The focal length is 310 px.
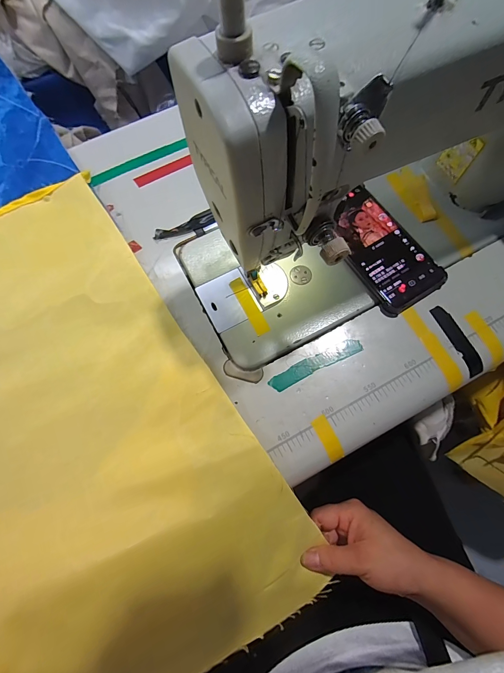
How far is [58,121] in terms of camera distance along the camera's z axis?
1.770 feet

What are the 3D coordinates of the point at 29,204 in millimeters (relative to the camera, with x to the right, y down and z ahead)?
(-277, -163, 390)

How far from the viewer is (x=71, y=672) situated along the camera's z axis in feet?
0.883

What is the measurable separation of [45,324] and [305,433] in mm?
300

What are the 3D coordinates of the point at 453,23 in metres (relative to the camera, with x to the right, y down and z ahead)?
(0.103, -0.160, 0.160)

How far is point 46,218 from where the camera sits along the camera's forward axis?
38.2 centimetres

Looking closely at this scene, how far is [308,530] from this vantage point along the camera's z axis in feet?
0.993

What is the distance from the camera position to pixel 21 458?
0.298m

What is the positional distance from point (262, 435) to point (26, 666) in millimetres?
265

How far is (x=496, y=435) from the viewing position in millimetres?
554

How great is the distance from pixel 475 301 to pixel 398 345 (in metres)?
0.100

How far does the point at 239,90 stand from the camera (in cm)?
15.0

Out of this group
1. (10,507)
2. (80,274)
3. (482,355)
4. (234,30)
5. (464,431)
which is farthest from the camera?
(464,431)

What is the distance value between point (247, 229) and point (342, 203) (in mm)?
221

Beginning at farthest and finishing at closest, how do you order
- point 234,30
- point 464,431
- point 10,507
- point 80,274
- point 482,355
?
point 464,431 → point 80,274 → point 482,355 → point 10,507 → point 234,30

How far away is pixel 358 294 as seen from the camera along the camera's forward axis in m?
0.350

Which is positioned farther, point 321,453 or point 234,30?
point 321,453

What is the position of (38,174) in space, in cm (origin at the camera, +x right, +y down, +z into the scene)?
(-27.8, -21.1, 40.9)

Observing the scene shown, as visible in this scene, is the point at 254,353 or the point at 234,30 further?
the point at 254,353

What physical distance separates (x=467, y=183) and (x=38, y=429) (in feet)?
1.741

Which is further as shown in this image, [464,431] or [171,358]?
[464,431]

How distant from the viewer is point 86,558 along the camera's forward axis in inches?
10.71

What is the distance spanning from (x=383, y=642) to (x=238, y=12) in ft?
1.646
